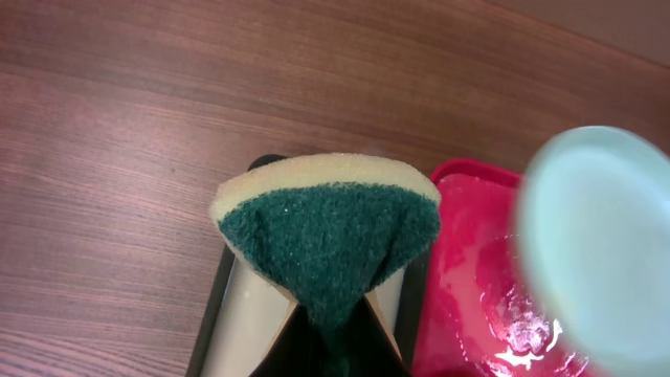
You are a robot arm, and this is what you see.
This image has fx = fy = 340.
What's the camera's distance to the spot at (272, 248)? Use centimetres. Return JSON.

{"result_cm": 7.9}

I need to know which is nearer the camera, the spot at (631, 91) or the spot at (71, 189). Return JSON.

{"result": "spot at (71, 189)"}

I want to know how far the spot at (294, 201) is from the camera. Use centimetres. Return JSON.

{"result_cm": 7.7}

